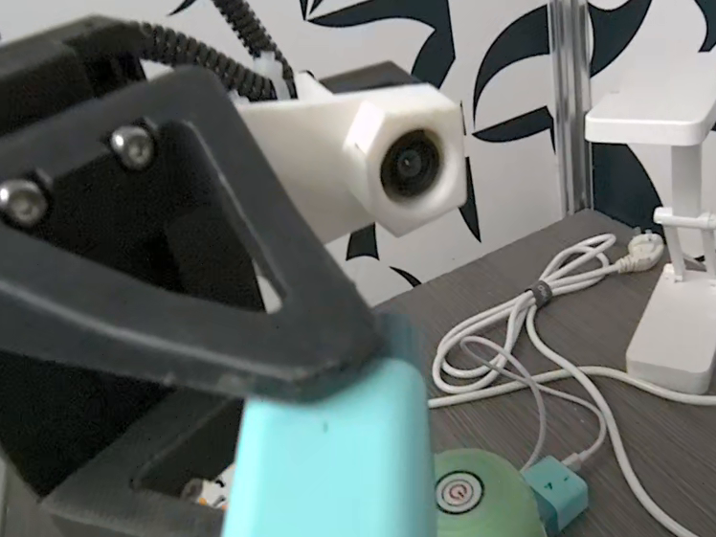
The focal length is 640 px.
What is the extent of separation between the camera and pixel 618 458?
1.523ft

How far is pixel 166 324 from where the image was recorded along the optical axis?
9.4cm

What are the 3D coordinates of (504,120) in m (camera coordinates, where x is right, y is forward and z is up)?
(0.183, 0.783, 0.166)

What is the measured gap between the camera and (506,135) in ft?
2.596

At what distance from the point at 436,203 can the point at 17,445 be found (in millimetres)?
121

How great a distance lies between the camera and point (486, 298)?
68.8 centimetres

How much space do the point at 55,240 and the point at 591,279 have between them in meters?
0.616

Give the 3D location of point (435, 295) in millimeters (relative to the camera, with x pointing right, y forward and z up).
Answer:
(90, 719, -30)

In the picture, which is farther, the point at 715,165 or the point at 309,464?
the point at 715,165

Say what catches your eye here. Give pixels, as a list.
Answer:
- teal charging adapter (328,527)

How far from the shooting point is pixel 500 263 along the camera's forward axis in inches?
29.16

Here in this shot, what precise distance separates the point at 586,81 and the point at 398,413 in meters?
0.778

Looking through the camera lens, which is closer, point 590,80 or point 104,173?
point 104,173

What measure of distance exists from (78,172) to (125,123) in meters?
0.013

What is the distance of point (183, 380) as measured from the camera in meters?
0.093

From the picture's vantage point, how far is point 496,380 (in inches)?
22.80

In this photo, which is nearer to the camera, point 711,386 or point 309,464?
point 309,464

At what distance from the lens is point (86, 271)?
102mm
